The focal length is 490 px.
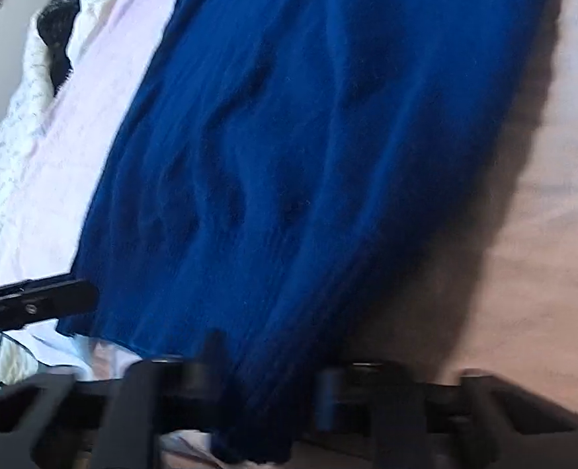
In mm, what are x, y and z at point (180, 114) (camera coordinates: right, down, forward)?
(-72, -80, 316)

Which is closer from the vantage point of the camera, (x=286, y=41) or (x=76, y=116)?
(x=286, y=41)

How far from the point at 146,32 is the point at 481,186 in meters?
0.520

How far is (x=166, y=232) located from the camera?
0.859ft

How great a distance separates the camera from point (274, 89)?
23.6 cm

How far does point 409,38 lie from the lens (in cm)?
17.5

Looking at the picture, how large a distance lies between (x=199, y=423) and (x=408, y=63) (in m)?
0.141

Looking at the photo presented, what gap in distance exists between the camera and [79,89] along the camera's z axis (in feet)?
2.242

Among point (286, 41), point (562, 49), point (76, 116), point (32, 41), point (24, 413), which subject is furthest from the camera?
point (32, 41)

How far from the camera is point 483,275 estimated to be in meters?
0.129

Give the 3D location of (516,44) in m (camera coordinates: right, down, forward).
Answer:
(0.074, -0.061, 0.138)

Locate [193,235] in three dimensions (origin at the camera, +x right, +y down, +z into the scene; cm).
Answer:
(-4.7, 0.1, 24.0)

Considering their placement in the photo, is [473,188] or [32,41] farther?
[32,41]

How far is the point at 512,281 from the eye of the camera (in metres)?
0.122

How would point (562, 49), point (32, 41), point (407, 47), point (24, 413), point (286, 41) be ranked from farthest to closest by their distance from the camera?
point (32, 41), point (286, 41), point (407, 47), point (562, 49), point (24, 413)

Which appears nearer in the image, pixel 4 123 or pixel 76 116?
pixel 76 116

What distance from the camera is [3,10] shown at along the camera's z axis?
75.66 inches

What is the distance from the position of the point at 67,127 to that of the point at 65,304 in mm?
459

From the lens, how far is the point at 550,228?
0.118 m

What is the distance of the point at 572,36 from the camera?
13.2cm

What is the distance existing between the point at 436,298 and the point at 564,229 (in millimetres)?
42

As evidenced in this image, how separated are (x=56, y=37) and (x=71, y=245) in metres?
0.965

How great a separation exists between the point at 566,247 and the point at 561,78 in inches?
2.19
